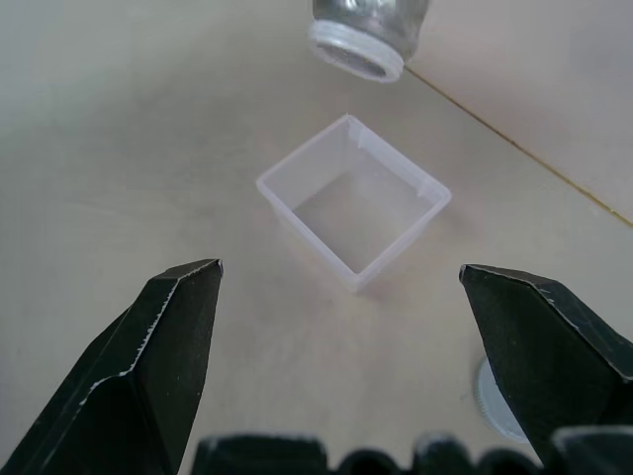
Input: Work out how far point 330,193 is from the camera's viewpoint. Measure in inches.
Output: 10.7 inches
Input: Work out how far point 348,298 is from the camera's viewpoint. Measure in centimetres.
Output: 23.7 centimetres
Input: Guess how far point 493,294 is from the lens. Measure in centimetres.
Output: 8.8 centimetres
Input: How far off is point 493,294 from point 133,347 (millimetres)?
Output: 74 millimetres
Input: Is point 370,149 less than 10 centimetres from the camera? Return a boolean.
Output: False
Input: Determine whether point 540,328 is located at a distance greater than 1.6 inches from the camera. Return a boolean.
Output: True
